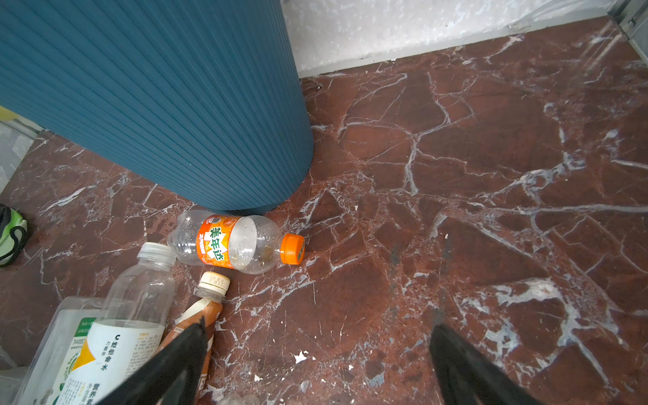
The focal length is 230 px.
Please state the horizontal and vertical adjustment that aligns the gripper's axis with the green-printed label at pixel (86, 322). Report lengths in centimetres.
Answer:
Left by 24.5 centimetres, down by 13.0 centimetres
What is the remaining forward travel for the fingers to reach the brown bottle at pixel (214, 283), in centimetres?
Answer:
Roughly 13.2 centimetres
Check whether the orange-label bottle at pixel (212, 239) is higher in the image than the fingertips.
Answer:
Yes
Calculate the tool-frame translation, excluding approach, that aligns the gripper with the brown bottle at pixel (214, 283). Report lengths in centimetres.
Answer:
Left by 11.1 centimetres, down by 10.3 centimetres
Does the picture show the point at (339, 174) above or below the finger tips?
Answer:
Above
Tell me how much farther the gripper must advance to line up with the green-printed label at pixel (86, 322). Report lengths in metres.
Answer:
Roughly 0.106 metres
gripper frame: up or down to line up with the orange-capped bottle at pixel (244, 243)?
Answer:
Down
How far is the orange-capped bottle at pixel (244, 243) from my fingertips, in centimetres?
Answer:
Roughly 16.1 centimetres
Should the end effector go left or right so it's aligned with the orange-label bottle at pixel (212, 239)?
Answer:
Left
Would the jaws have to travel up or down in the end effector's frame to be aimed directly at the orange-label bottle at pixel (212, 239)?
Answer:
Down
